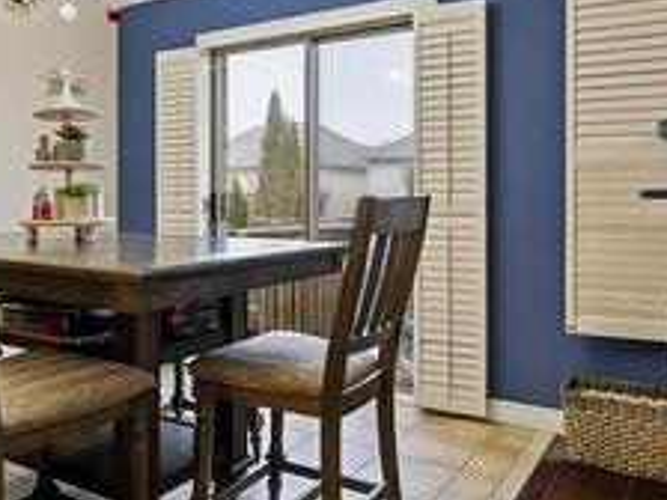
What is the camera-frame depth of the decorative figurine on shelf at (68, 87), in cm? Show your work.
Opposite edges: (44, 87), (88, 87)
True span across the line of sight ≈ 15.5 cm
Span in the image = 88 - 44 = 44 px
Focal length ≈ 670 px
Distance from the camera = focal length × true span / span in the image = 670 × 15.5 / 44 = 236.0 cm
